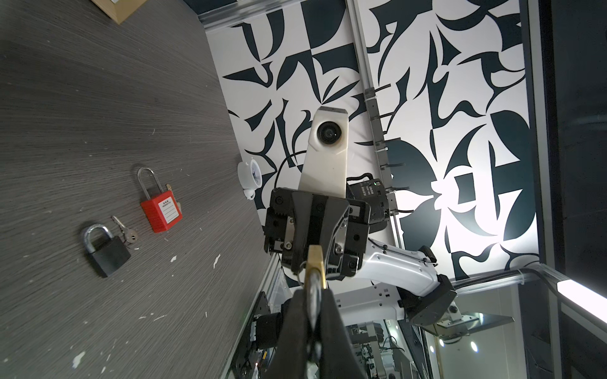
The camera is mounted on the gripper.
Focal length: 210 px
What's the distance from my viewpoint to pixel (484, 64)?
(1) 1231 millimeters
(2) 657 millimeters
(2) 657 millimeters
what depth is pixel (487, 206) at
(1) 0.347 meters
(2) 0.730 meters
(2) 0.730 meters
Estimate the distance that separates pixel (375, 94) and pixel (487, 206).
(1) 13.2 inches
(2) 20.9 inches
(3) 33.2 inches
(2) 20.9 inches
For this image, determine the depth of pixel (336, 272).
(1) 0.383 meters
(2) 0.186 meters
(2) 0.186 meters
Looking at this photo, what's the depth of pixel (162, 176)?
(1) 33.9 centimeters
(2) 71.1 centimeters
(1) 33.9 centimeters
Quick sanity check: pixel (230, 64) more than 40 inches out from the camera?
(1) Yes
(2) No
(2) No
